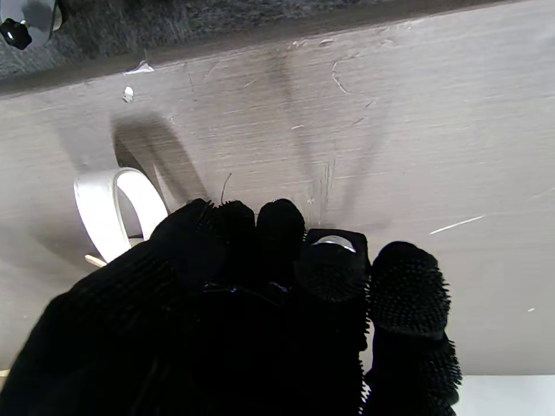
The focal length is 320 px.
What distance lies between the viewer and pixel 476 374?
63.9cm

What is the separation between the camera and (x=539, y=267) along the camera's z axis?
0.933 ft

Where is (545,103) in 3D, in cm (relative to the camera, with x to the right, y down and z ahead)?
(11.6, -4.6, 15.5)

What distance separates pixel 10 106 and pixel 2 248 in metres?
0.177

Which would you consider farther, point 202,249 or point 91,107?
point 91,107

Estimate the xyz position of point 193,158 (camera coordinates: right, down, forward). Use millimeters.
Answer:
(-47, -27, 172)

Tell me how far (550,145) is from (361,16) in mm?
122

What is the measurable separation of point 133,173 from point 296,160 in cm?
8.8

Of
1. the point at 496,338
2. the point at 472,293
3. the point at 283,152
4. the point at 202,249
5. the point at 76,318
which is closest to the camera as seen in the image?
the point at 76,318

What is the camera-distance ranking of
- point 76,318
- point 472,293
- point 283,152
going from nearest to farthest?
point 76,318, point 283,152, point 472,293

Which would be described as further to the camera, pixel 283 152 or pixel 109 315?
pixel 283 152

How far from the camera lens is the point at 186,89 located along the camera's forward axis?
0.457ft

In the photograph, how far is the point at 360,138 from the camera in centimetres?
16.7

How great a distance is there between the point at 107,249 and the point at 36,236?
0.144 meters

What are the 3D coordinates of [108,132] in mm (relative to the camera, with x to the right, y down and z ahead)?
(-88, -39, 156)

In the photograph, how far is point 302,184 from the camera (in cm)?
19.3

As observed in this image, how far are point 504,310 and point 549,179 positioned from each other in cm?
22.8

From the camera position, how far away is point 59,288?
0.317m

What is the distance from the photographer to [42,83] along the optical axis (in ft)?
0.445

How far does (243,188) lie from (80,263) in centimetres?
19.0

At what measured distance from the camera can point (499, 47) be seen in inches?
5.25

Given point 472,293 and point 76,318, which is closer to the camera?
point 76,318

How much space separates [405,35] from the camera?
127mm
